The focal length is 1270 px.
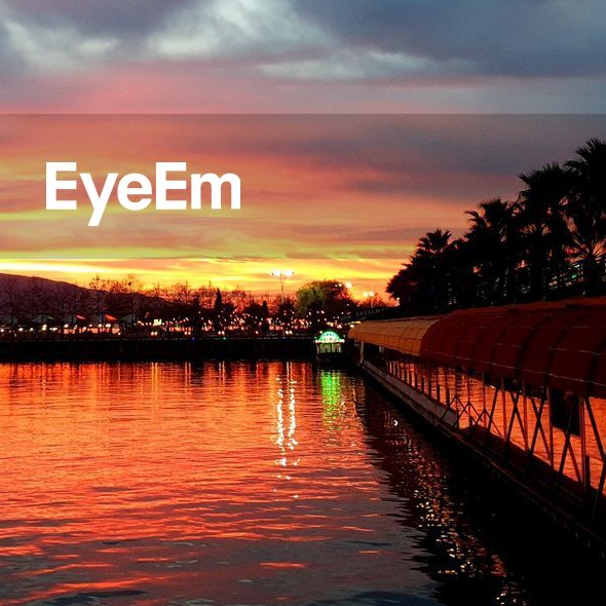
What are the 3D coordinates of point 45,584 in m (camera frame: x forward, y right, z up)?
(28.17, -5.66, -6.17)

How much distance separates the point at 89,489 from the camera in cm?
4535

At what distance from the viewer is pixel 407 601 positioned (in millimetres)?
26816

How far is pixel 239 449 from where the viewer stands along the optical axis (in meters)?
60.0

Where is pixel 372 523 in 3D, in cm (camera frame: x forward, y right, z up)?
(3779, 196, -633)

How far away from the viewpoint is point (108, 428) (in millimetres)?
71154

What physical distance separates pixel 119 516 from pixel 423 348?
21167 mm

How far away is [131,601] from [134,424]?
1892 inches

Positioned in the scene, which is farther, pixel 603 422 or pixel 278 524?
pixel 603 422

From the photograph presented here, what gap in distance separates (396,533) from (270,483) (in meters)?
12.0

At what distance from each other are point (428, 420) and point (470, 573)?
36002 mm

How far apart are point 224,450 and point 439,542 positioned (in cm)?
2609

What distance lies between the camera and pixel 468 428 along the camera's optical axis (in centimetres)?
5596

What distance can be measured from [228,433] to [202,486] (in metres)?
21.9

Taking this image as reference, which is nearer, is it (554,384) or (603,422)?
(554,384)

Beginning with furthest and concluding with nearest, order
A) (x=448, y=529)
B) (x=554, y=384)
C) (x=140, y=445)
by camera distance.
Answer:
(x=140, y=445)
(x=448, y=529)
(x=554, y=384)

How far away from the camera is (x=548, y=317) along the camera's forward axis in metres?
32.5

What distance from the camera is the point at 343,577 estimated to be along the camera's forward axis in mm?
29334

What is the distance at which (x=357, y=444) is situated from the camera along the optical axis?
63058 mm

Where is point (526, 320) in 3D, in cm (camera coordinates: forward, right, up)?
(3491, 596, -45)

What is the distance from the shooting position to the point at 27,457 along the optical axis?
5650 cm

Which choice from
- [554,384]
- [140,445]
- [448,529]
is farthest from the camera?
[140,445]

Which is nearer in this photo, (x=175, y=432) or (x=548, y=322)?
(x=548, y=322)
